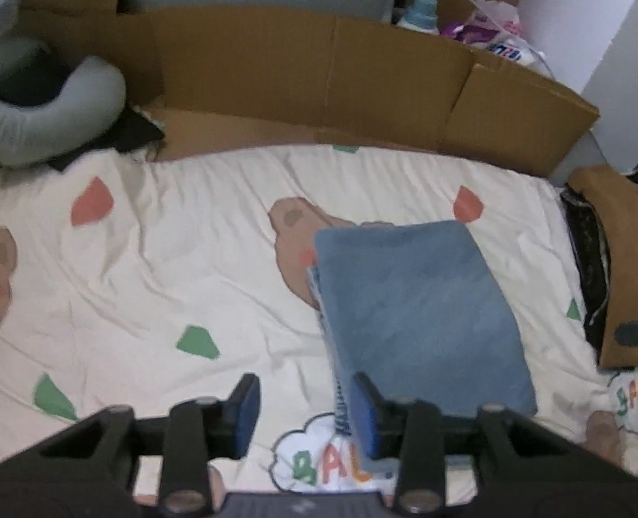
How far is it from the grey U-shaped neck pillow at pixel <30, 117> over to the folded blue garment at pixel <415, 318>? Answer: ~55.6 centimetres
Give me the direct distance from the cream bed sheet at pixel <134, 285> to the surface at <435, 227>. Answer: Roughly 39.5 centimetres in a straight line.
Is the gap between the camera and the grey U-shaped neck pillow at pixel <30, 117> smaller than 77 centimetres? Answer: Yes.
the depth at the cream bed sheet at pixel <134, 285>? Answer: Depth: 47.4 centimetres.
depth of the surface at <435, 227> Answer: The camera is 49.5 centimetres from the surface at <435, 227>.
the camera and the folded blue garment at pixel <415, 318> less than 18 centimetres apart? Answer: No.
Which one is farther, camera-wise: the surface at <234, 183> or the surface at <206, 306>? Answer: It's the surface at <234, 183>.
